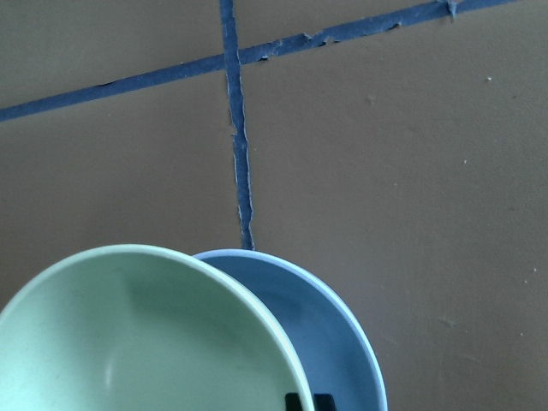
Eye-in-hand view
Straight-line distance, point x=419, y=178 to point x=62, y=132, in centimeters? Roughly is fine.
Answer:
25 centimeters
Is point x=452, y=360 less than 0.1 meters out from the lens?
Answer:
no
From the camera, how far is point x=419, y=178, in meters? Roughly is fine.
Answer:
0.21 meters
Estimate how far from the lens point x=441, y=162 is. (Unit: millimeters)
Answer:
210 millimeters
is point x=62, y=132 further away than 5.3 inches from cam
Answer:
yes
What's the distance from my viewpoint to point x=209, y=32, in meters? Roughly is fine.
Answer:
0.25 meters
